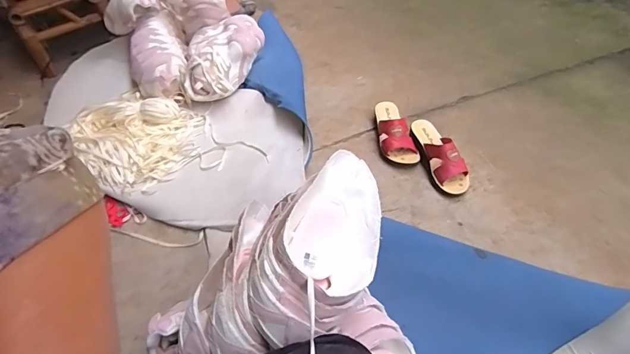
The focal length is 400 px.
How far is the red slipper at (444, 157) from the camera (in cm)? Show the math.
Edge pixels: (425, 119), (458, 195)
Real span across the view ≈ 20.6 cm
Span in the image = sqrt((458 - 425)^2 + (195 - 119)^2) = 83 px
Depth = focal length * real span / span in the image = 400 * 20.6 / 83 = 99.3 cm
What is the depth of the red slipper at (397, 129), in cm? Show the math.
Edge pixels: (380, 102), (404, 164)
Real span across the view ≈ 17.7 cm
Span in the image = sqrt((404 - 380)^2 + (164 - 102)^2) = 66 px
Depth = focal length * real span / span in the image = 400 * 17.7 / 66 = 107.3 cm
